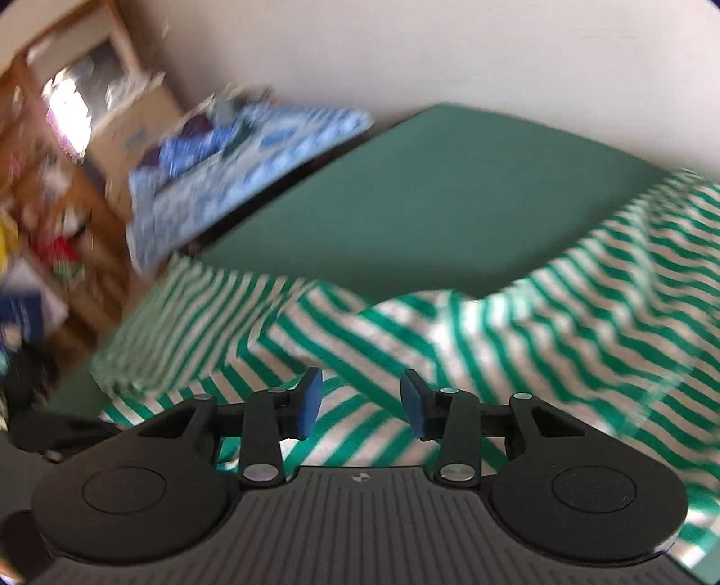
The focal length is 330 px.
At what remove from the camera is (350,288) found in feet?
0.877

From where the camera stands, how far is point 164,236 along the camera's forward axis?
0.459 metres

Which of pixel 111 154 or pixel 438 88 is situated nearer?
pixel 438 88

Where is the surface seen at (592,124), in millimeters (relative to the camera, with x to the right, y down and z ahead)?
(294, -216, 304)

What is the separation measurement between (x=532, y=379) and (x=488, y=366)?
28mm

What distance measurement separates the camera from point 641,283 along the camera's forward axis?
0.183 meters

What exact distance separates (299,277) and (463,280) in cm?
13.8

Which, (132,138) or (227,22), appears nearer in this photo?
(227,22)

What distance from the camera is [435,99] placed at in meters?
0.474

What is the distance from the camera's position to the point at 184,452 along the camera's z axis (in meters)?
0.057

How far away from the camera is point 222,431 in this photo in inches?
3.28

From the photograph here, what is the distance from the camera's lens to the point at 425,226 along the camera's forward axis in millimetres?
294

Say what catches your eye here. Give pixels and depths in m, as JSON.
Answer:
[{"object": "green bed", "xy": [445, 198], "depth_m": 0.313}]

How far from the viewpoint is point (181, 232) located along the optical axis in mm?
452

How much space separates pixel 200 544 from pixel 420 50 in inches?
22.88

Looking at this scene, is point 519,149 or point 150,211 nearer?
point 519,149

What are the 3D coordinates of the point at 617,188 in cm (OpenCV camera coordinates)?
(27.4, -11.4, 26.3)

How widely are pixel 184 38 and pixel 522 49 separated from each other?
1.274 metres
